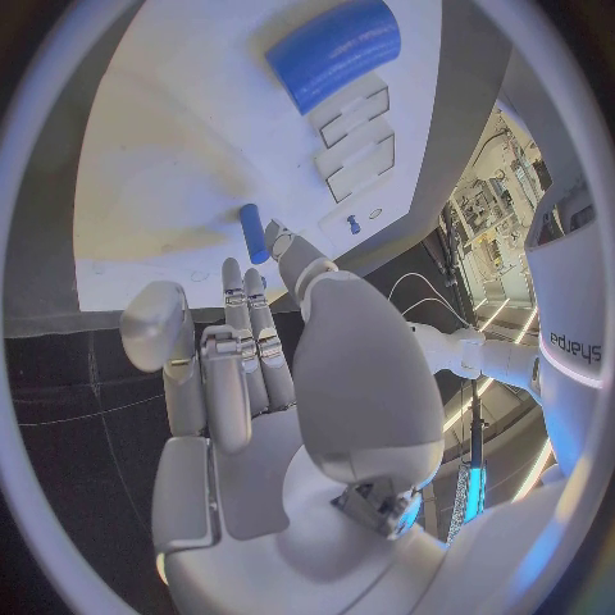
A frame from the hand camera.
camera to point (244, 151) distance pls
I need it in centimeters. 9.9 centimeters
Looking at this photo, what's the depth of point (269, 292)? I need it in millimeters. 379 millimeters
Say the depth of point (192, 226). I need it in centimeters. 12.9 centimeters
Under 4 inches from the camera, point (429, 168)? No
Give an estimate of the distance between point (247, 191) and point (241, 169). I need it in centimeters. 2.1 centimeters
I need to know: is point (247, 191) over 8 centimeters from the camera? Yes
